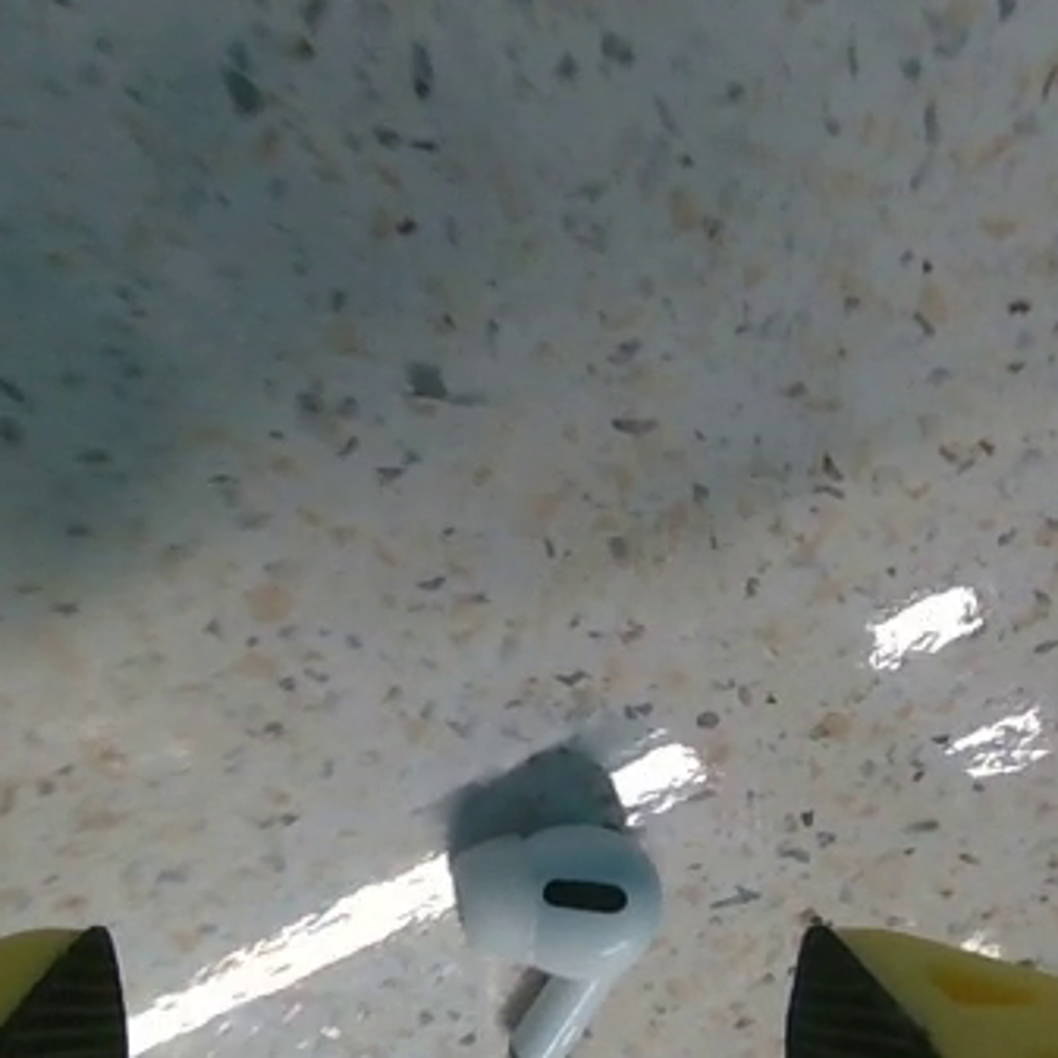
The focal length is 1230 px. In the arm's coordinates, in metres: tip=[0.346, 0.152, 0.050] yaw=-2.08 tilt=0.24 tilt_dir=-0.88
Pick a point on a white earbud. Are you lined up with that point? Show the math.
White earbud: at (563, 902)
Going straight down, the gripper lands at: (421, 779)
Error right in the image ≈ 0.014 m
Error up in the image ≈ -0.008 m
Image right, in the arm's axes = (cos(yaw), sin(yaw)) = (cos(-2.08), sin(-2.08)) = (-0.487, -0.873)
Image up, in the arm's axes = (-sin(yaw), cos(yaw)) = (0.873, -0.487)
Move = error right × image right + error up × image up = 0.014 × (-0.487, -0.873) + (-0.008) × (0.873, -0.487) = (-0.014, -0.008) m
Goal = tip + move = (0.346, 0.152) + (-0.014, -0.008) = (0.332, 0.144) m
Length of the move = √((-0.014)² + (-0.008)²) = 0.016 m
Lined up (within 0.02 m)? 0.016 < 0.02, so yes
